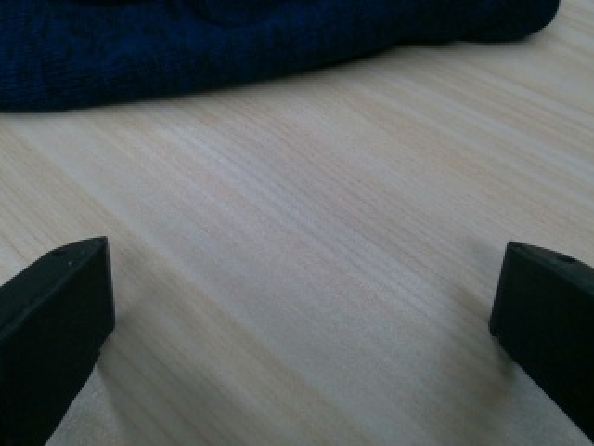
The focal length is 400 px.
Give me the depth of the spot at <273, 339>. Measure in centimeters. about 9.6 cm
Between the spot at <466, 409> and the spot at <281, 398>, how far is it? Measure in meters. about 0.041 m
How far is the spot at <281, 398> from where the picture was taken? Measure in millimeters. about 91 mm
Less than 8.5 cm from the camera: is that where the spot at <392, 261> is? no
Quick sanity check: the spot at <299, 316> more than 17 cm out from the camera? no
